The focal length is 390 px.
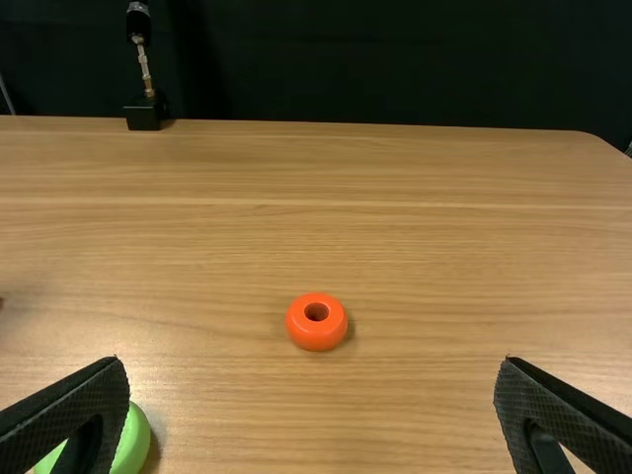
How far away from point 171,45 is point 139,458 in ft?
2.17

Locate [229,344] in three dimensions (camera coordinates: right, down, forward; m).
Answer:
(-0.056, 0.074, 0.269)

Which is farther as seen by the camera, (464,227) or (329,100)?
(329,100)

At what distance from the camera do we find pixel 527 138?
57.8 centimetres

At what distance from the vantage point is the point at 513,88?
66.7cm

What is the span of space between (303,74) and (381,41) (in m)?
0.14

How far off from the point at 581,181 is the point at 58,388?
0.57 metres

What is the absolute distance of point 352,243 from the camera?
362 mm

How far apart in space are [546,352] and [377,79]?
541 mm

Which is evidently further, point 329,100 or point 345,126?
point 329,100

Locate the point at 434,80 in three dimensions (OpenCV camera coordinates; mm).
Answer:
(217, -277, 666)

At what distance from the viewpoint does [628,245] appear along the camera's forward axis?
14.77 inches

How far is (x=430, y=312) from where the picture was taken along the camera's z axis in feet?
0.98

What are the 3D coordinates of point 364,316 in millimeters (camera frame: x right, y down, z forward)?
(42, 59, 293)

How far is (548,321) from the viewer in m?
0.29

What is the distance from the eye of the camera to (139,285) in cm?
31.1

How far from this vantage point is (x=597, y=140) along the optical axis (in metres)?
0.58

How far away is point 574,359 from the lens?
0.27 m

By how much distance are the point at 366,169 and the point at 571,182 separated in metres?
0.26

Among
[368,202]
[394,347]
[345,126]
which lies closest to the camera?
[394,347]

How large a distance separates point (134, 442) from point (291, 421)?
0.281 ft

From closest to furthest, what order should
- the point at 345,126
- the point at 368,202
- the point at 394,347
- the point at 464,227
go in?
the point at 394,347 < the point at 464,227 < the point at 368,202 < the point at 345,126

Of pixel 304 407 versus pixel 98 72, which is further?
pixel 98 72
